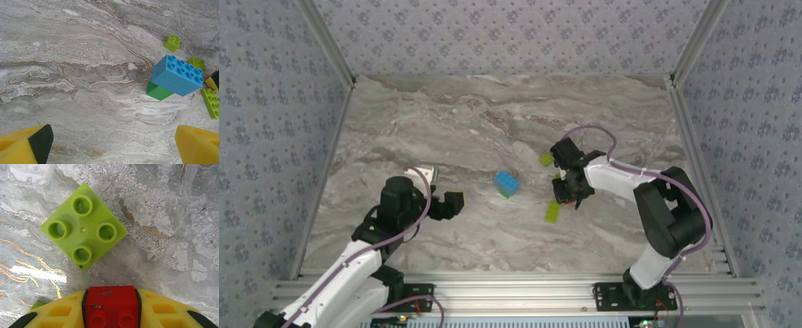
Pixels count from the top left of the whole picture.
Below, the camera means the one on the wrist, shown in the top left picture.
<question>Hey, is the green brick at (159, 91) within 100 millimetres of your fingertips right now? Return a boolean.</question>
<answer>False</answer>
